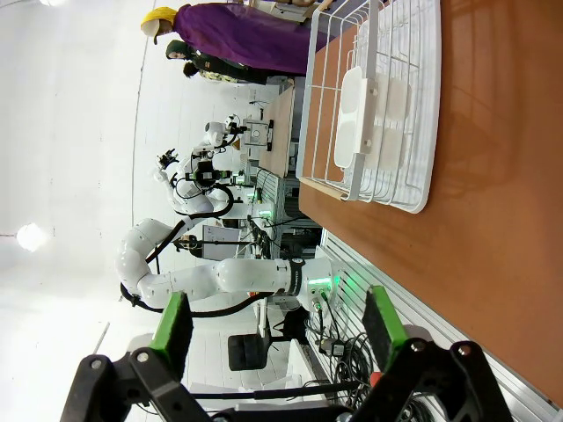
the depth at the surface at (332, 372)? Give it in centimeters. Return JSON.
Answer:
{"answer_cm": 96.6}
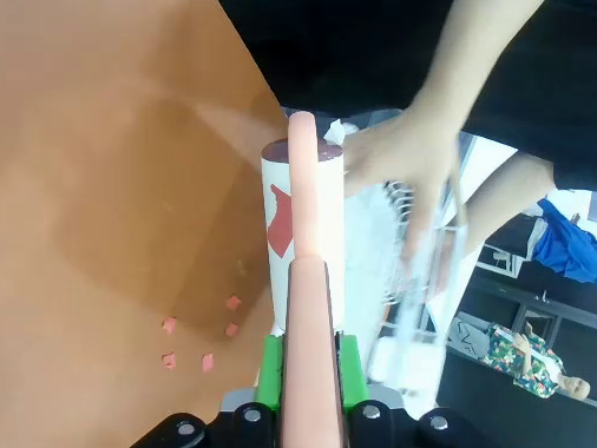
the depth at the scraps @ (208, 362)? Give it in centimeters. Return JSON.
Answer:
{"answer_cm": 62.4}
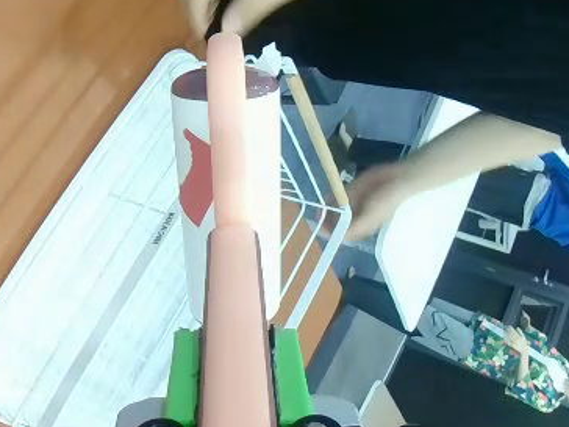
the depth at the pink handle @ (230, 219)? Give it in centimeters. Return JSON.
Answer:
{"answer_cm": 17.2}
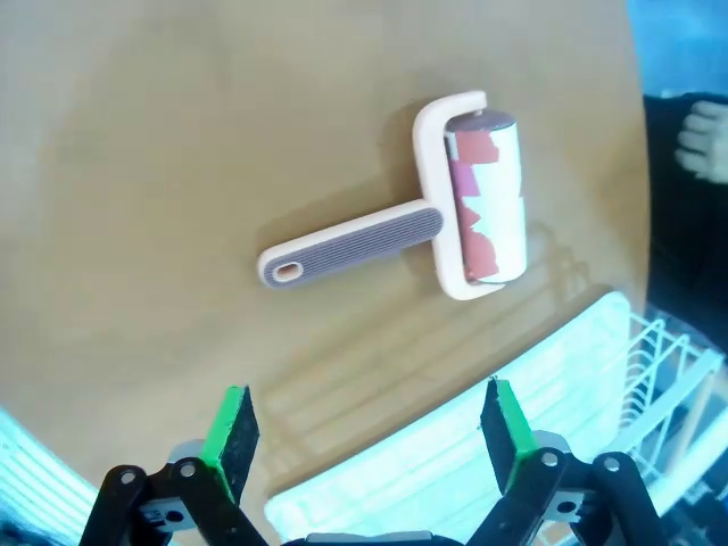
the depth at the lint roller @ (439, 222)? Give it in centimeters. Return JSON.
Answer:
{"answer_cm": 24.8}
